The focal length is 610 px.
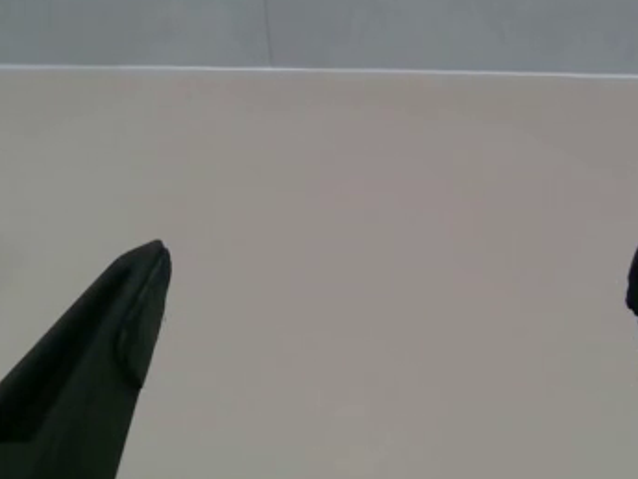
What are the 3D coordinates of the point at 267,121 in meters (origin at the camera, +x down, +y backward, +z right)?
(-0.117, -0.615, -0.050)

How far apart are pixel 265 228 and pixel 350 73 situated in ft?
1.133

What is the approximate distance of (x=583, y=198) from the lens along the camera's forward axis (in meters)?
0.476

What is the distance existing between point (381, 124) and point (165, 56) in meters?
0.334

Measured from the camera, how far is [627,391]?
31.6cm

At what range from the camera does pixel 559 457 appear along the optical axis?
28.8 centimetres

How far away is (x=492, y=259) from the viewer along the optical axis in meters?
0.413

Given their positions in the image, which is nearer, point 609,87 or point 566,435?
point 566,435

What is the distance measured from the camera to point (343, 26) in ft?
2.400

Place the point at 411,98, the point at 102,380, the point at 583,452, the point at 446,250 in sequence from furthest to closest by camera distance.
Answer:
the point at 411,98 > the point at 446,250 > the point at 583,452 > the point at 102,380

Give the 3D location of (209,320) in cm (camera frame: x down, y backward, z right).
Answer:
(5.0, -37.1, -6.6)

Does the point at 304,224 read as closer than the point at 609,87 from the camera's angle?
Yes

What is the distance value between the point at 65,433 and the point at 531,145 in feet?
1.793

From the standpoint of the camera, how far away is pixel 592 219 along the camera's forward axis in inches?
17.81

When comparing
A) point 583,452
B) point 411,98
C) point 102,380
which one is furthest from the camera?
point 411,98

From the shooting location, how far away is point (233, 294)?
15.30 inches

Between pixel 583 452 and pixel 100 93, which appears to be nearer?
pixel 583 452

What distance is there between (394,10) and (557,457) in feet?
1.853

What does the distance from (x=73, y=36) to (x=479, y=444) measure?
724 mm

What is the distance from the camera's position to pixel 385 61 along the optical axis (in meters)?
0.740

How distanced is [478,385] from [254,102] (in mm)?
426

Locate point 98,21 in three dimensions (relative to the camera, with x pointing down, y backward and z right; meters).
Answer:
(-0.267, -0.778, -0.268)

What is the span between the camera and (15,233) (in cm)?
45.4
